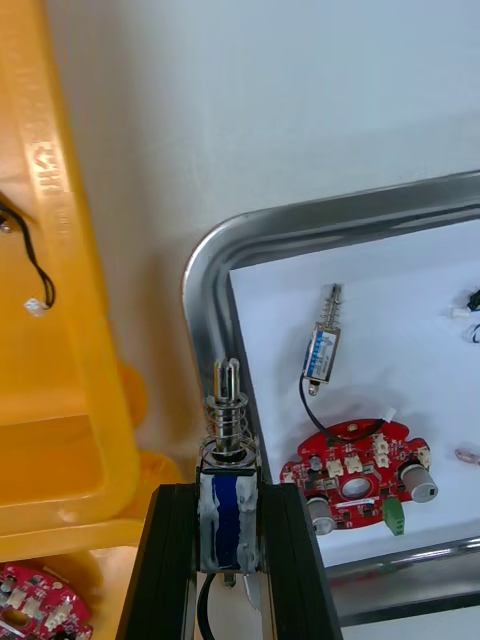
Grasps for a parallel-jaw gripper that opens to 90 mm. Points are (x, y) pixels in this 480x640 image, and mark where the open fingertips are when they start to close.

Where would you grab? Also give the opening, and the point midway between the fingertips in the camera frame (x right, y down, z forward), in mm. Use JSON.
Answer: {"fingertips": [[286, 333], [348, 346]], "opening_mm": 36, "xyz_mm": [49, 17, 219]}

